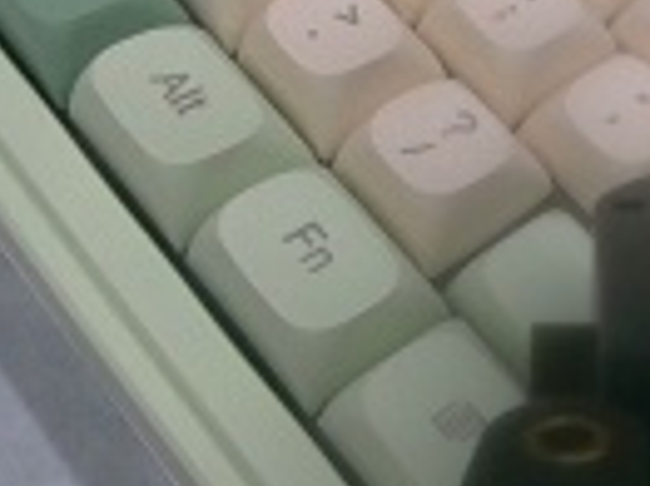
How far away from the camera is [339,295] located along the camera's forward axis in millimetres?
108

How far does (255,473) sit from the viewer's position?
10.8 centimetres

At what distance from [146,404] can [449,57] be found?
1.98 inches

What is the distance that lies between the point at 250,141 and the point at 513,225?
29 mm

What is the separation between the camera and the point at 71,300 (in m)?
0.12

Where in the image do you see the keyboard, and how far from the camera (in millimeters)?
(538, 22), 122 millimeters

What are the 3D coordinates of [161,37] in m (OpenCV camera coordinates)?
(-0.017, -0.022, 0.125)

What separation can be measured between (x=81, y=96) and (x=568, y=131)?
5.2cm

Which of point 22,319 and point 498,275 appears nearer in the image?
point 498,275

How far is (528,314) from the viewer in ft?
0.34

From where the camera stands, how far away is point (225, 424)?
4.35 inches

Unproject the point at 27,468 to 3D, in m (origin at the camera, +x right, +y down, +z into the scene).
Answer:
(-0.032, 0.025, 0.132)

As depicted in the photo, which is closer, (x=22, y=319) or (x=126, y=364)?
(x=126, y=364)

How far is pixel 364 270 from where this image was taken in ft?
0.36

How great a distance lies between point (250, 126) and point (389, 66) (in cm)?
1.6

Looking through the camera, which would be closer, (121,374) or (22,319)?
(121,374)

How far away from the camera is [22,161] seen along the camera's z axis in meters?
0.13

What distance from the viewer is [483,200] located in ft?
0.37
